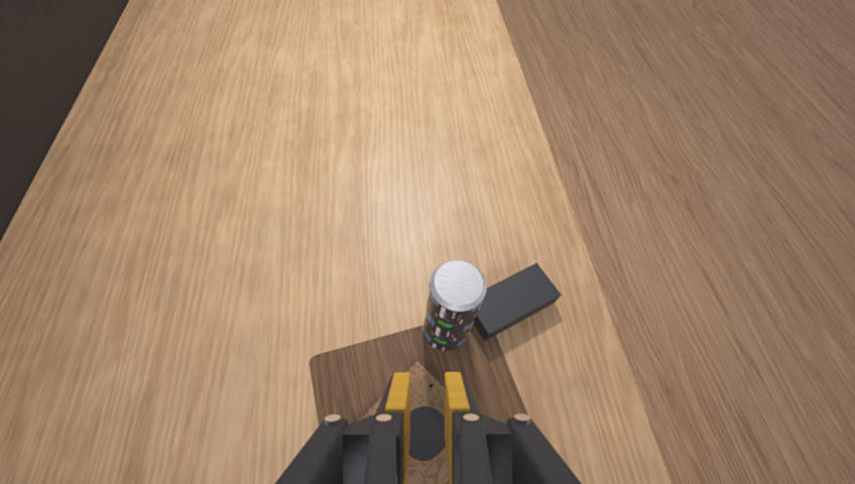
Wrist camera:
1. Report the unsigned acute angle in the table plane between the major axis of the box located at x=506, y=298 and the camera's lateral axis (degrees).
around 29°
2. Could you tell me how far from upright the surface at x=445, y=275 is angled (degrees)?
around 90°
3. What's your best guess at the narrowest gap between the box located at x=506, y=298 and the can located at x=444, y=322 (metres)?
around 0.009 m
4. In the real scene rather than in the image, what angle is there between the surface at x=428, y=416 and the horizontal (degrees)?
around 0°
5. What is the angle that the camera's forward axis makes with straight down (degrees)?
around 32°
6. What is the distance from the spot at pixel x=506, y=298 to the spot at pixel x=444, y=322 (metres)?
around 0.121 m
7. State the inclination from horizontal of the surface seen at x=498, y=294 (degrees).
around 0°
